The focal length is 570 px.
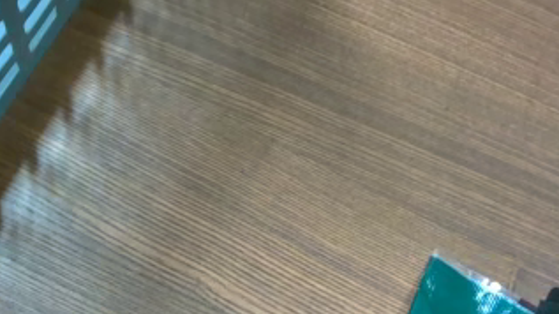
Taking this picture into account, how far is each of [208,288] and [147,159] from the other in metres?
0.08

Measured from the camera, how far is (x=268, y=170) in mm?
344

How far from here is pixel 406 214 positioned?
1.151ft

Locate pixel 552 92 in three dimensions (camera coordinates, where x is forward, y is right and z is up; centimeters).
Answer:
(39.5, 18.4, 4.4)

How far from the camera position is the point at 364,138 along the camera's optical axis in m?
0.36

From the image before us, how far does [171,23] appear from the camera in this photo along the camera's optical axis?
360 mm

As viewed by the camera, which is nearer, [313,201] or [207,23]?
[313,201]

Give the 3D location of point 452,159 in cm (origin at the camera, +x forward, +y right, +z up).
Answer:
(36.7, 10.8, -0.1)

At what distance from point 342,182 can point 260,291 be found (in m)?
0.08

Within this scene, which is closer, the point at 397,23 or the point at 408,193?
the point at 408,193

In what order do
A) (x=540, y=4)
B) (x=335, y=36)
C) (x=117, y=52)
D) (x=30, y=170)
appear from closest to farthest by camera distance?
1. (x=30, y=170)
2. (x=117, y=52)
3. (x=335, y=36)
4. (x=540, y=4)

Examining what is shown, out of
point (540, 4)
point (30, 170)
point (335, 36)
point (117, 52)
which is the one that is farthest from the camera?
point (540, 4)

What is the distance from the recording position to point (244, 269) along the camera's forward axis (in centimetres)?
32.4

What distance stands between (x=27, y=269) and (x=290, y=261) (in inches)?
5.66

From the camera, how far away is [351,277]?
334 millimetres

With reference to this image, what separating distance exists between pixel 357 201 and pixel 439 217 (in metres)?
0.05

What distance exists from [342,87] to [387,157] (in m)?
0.05

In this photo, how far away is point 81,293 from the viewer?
305mm

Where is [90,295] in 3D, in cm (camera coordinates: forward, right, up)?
(30.6, -10.1, -7.4)

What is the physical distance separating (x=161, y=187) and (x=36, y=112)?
0.286 ft

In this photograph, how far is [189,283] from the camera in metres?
0.32

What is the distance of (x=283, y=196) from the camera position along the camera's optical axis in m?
0.34

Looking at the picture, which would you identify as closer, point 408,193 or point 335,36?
point 408,193
